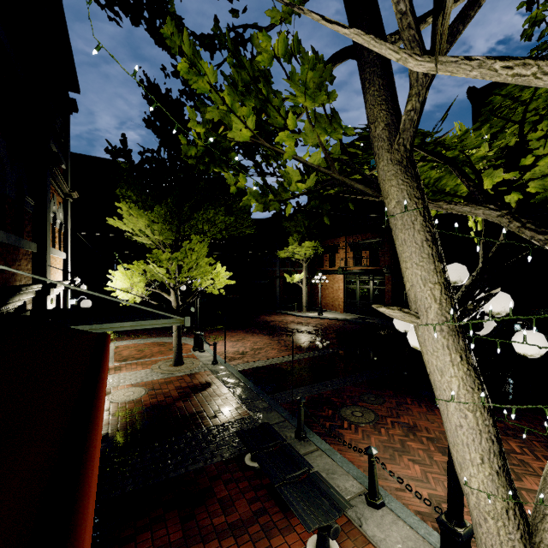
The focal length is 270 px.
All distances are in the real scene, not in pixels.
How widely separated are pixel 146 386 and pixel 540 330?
19628mm

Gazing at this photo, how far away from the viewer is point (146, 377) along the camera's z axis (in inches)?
376

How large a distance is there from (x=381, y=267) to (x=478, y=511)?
68.9ft

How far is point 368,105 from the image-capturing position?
2496 mm

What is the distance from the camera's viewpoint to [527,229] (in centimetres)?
192

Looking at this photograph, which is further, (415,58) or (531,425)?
(531,425)

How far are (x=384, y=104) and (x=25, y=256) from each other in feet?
22.0

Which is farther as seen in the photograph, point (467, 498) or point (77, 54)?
point (77, 54)

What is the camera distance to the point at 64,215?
852 centimetres

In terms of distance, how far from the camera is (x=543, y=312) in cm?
1485

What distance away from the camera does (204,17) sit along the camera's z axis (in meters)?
78.9

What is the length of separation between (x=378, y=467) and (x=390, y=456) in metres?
0.50

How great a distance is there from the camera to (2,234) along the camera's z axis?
4145mm

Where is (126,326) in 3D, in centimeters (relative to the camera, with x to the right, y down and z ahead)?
(-217, 77, 403)

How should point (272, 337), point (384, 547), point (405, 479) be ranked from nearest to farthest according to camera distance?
1. point (384, 547)
2. point (405, 479)
3. point (272, 337)

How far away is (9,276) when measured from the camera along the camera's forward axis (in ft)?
15.2

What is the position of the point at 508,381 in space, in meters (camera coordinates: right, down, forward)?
(8.15, 3.74, 9.54)

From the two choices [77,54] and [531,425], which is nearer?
[531,425]

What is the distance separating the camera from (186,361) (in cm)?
1119

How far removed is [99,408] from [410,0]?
280 centimetres

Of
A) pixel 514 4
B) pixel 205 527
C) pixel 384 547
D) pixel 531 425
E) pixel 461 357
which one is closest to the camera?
pixel 461 357

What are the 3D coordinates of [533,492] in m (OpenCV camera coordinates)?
(4.43, 3.74, 4.69)

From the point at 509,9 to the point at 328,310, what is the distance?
105770 millimetres
